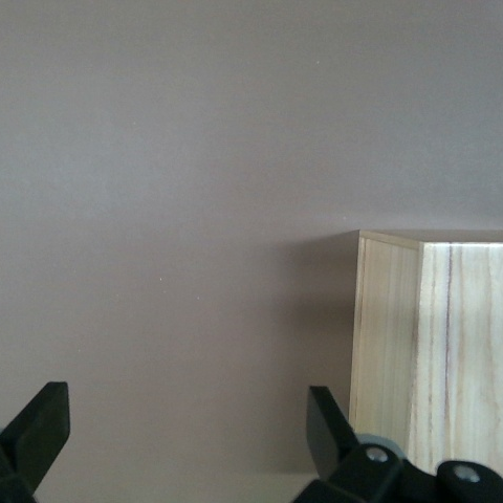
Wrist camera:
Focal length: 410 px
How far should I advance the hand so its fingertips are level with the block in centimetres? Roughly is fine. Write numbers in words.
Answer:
twenty-six centimetres
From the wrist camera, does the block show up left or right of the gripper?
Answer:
right
